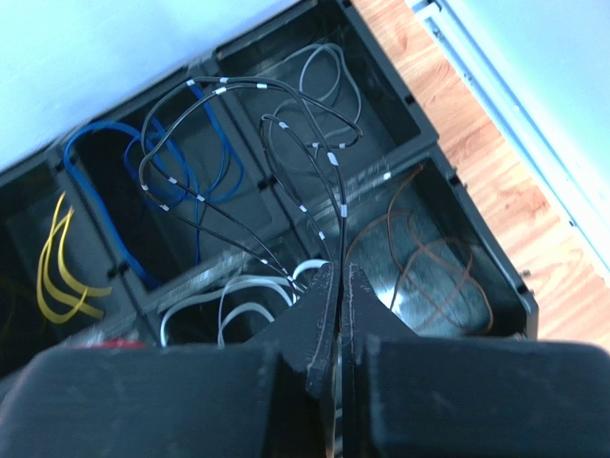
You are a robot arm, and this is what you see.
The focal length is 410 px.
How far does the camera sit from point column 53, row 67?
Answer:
about 30.5 centimeters
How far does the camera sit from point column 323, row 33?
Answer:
about 36.5 centimeters
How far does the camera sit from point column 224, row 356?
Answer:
about 3.5 centimeters
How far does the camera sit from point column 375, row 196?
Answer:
about 36.3 centimeters
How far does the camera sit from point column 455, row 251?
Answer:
about 35.1 centimeters
